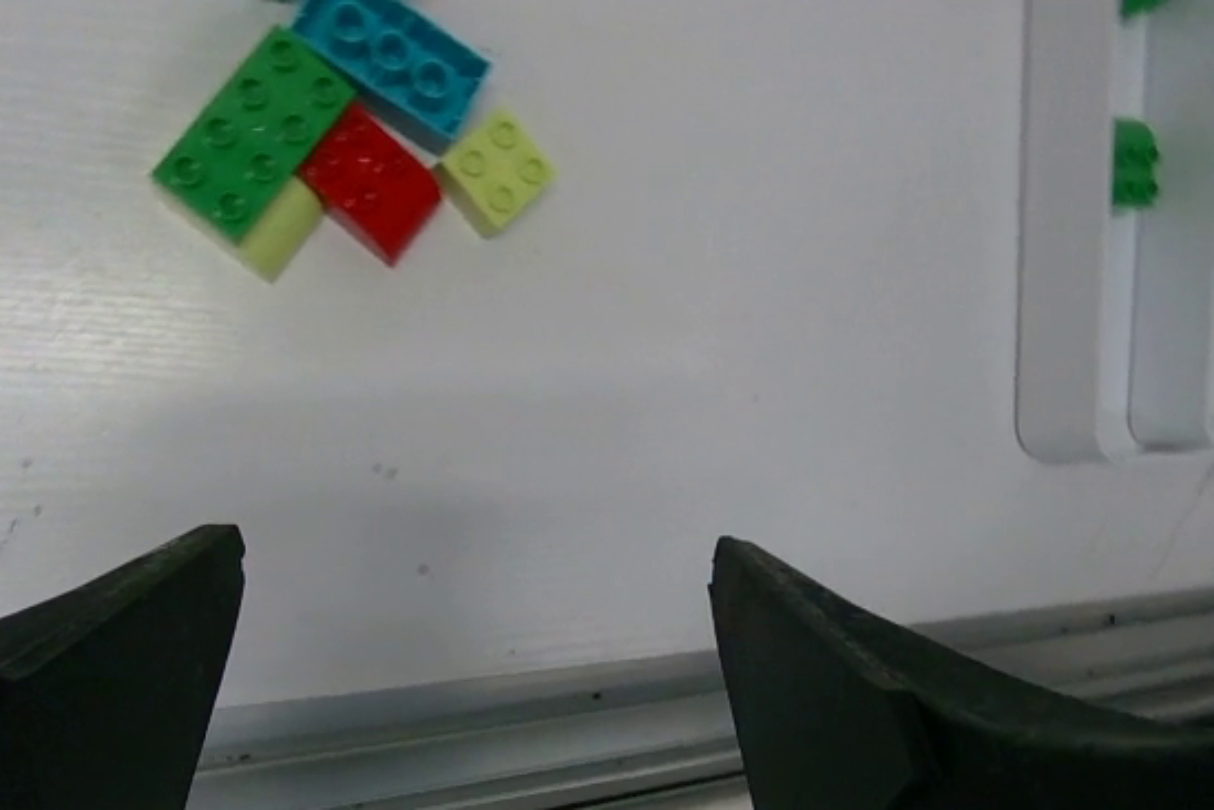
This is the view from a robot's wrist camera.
> If you cut the photo in half but wanted to keep the pale yellow-green lego @ column 292, row 215, which half would you keep, right or left?
left
> Suppose the picture is shown in a mirror. Does the pale yellow-green lego @ column 292, row 215 then appear on the left?
no
